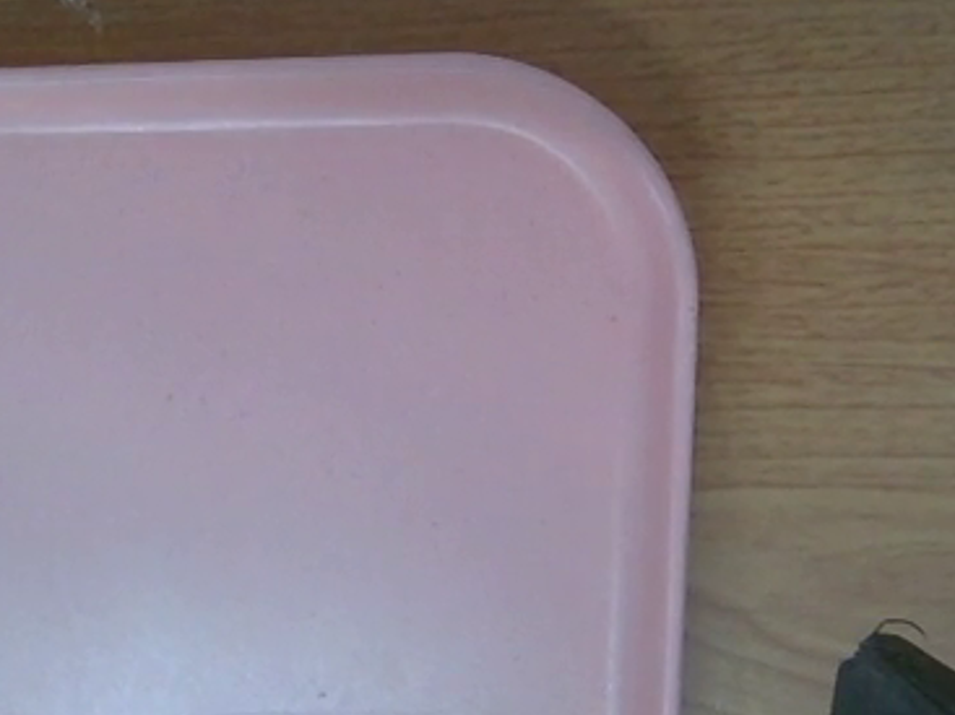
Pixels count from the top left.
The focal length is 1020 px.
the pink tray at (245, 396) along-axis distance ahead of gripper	7.1 centimeters
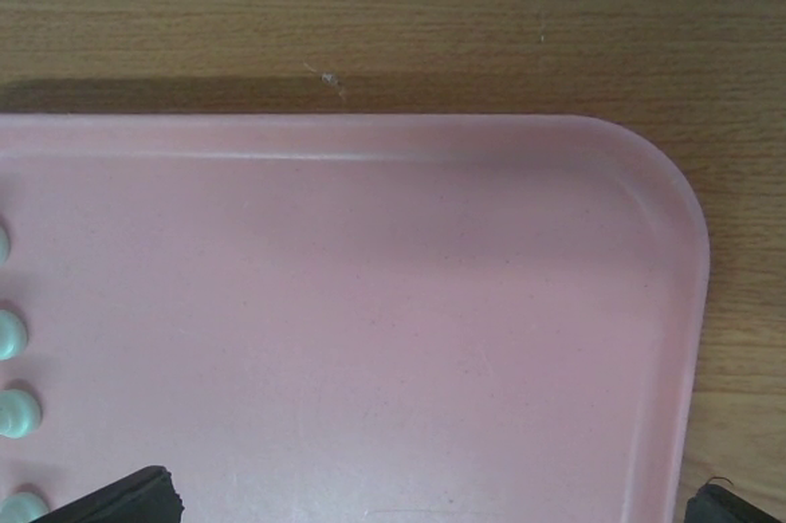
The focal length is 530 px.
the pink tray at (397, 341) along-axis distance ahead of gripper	5.8 centimeters
